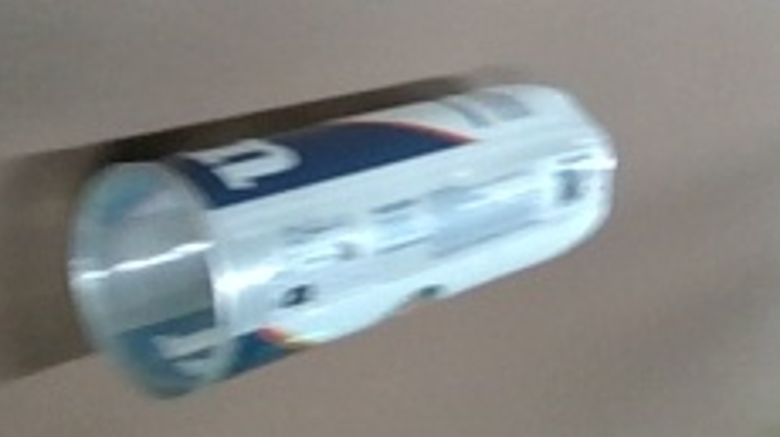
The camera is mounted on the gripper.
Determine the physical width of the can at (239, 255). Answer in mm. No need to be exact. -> The real-world width of the can at (239, 255) is close to 70 mm.
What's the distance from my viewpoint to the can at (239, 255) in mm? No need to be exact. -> The distance between the lens and the can at (239, 255) is 395 mm.
